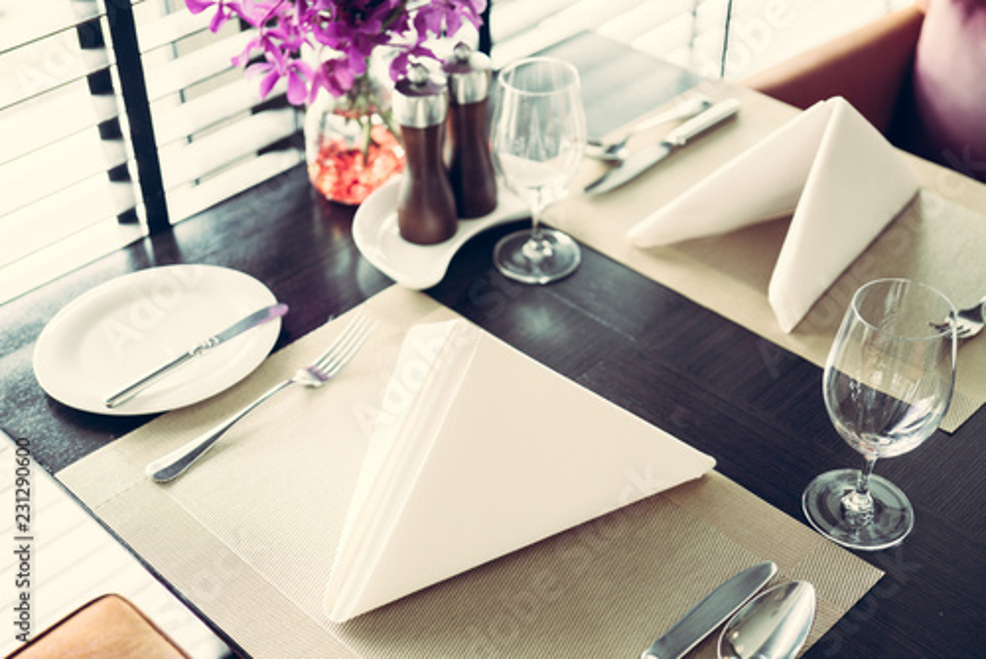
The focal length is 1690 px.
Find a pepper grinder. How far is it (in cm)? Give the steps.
Pixel: (422, 160)
Endpoints: (419, 64), (428, 243)
Apparent size = √((428 - 419)² + (243 - 64)²) = 179 px
True size ≈ 13.1 cm
Depth = focal length × true size / apparent size = 1690 × 13.1 / 179 = 123.7 cm
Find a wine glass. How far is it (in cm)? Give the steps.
Pixel: (882, 405)
Endpoints: (850, 547), (910, 281)
Apparent size = √((910 - 850)² + (547 - 281)²) = 273 px
True size ≈ 16.5 cm
Depth = focal length × true size / apparent size = 1690 × 16.5 / 273 = 102.1 cm
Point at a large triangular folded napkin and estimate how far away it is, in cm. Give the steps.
Pixel: (486, 466)
Endpoints: (344, 529), (624, 411)
Apparent size = √((624 - 344)² + (529 - 411)²) = 304 px
True size ≈ 18.6 cm
Depth = focal length × true size / apparent size = 1690 × 18.6 / 304 = 103.4 cm
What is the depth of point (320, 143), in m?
1.298
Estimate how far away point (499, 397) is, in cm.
103.3
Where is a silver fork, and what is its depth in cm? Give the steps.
Pixel: (298, 377)
Endpoints: (150, 478), (373, 324)
Apparent size = √((373 - 150)² + (478 - 324)²) = 271 px
True size ≈ 18.6 cm
Depth = focal length × true size / apparent size = 1690 × 18.6 / 271 = 116.0 cm
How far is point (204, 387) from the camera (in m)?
1.147
